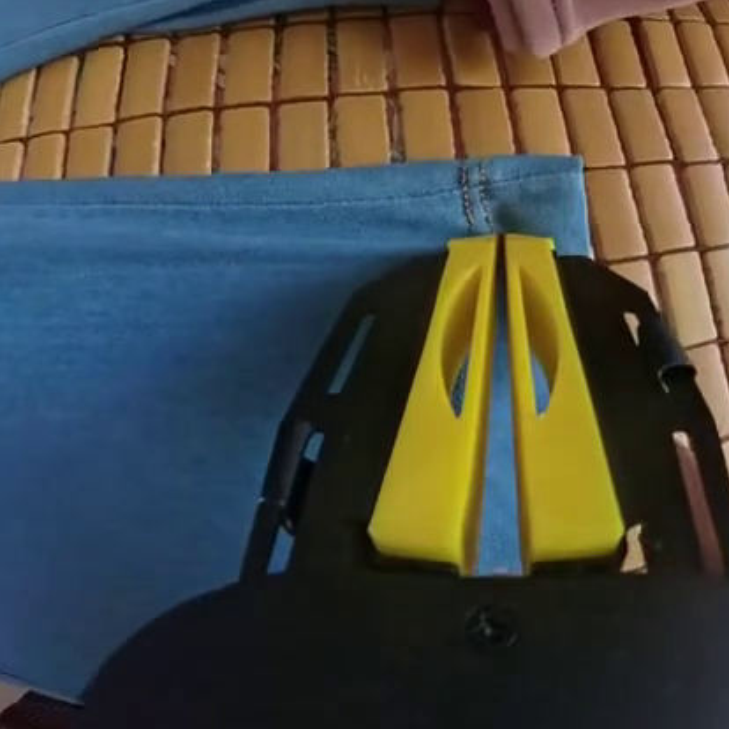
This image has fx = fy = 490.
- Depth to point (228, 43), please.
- 176 mm
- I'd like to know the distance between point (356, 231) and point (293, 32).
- 94 mm
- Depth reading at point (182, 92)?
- 176 mm
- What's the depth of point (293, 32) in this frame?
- 174 mm
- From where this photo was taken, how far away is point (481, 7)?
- 168 mm
